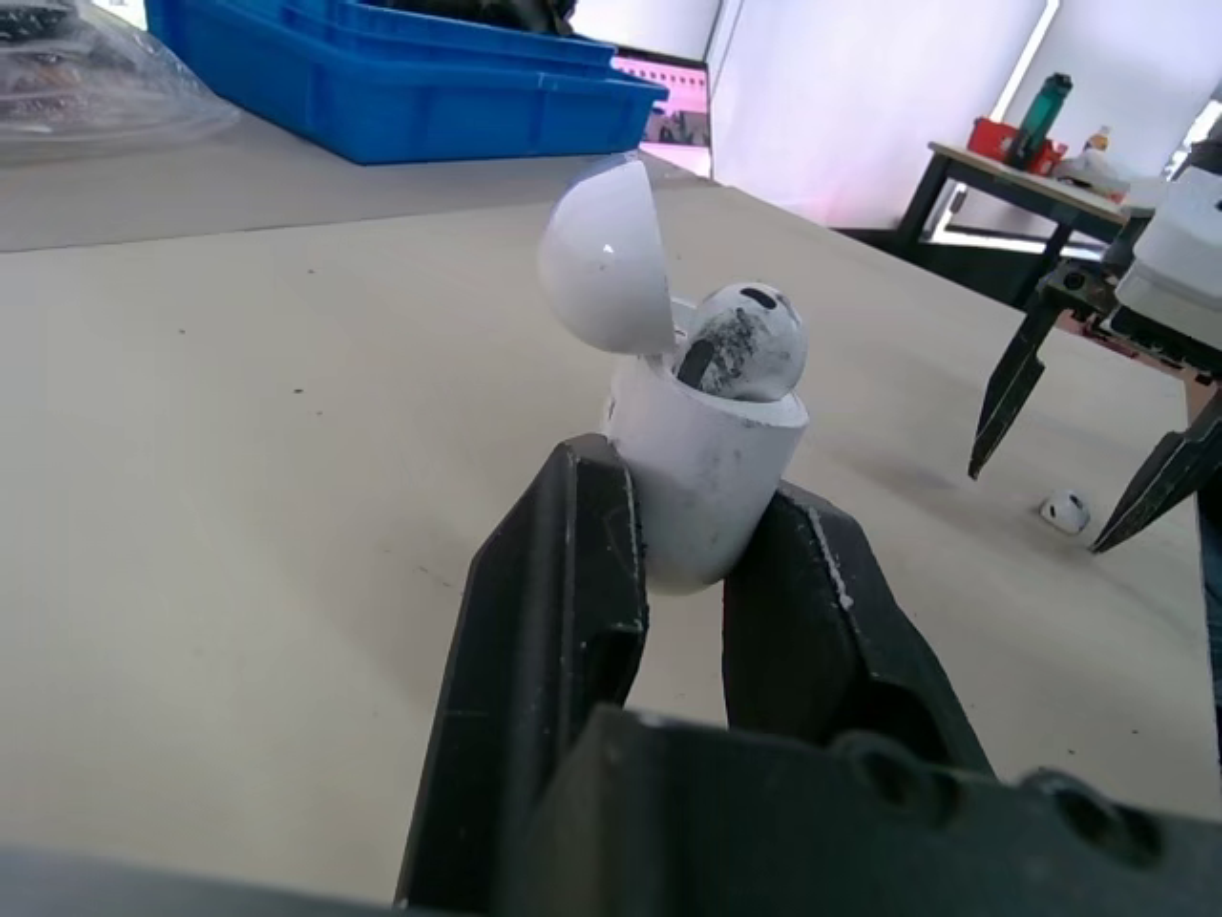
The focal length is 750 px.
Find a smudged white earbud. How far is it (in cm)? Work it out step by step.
Position in the image: (743, 344)
Endpoints: (693, 322), (803, 367)
Size in the image = √((803 − 693)² + (367 − 322)²) = 119 px
True size ≈ 1.2 cm
Distance = focal length × true size ÷ size in the image = 750 × 1.2 ÷ 119 = 7.6 cm
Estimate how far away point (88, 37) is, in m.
0.358
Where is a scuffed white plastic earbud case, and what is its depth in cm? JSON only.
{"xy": [705, 449], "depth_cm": 7.6}
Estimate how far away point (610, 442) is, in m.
0.084
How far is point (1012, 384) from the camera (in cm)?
28.6
